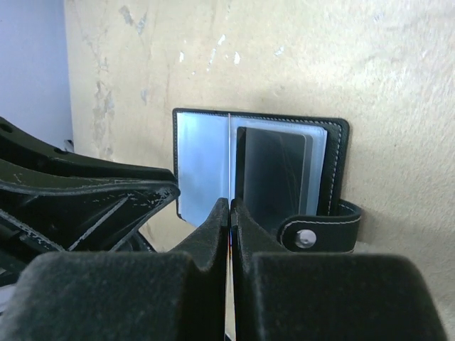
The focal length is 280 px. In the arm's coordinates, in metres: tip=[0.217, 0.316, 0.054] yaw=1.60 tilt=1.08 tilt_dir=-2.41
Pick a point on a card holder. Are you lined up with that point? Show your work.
Card holder: pixel (212, 145)
Where the gripper would land if lowered straight down: (272, 194)
Gap right in the picture ≈ -0.060 m
Gap up in the picture ≈ 0.028 m
Picture right, in the arm's axes = (cos(yaw), sin(yaw)) = (cos(1.60), sin(1.60)) = (-0.029, 1.000)
Picture up, in the arm's axes = (-sin(yaw), cos(yaw)) = (-1.000, -0.029)
Move = gap right · picture right + gap up · picture up = -0.060 · (-0.029, 1.000) + 0.028 · (-1.000, -0.029) = (-0.026, -0.061) m
Goal = tip + move = (0.217, 0.316) + (-0.026, -0.061) = (0.191, 0.255) m
Length of the move = √((-0.026)² + (-0.061)²) = 0.066 m
Lined up (within 0.02 m)? 0.066 ≥ 0.02, so no
